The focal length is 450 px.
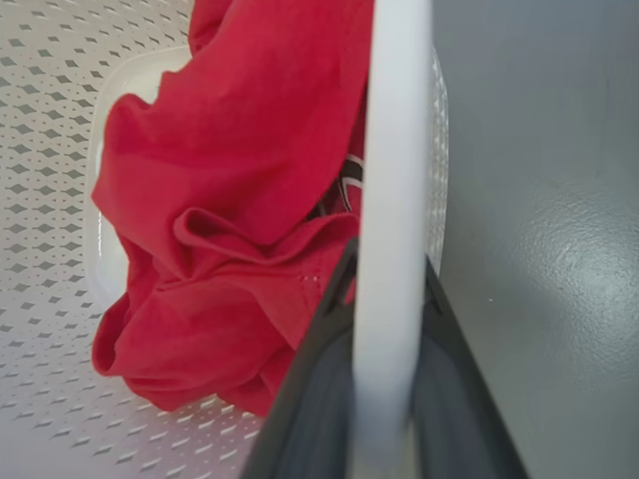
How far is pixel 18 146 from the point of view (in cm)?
28.0

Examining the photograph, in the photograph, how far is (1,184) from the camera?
0.28m

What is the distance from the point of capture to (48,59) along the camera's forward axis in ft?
0.88

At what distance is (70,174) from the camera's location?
288 mm

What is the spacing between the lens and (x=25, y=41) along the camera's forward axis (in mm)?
256

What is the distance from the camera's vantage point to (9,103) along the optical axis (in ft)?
0.89

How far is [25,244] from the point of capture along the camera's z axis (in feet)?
0.92

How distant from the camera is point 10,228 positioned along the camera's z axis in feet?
0.91
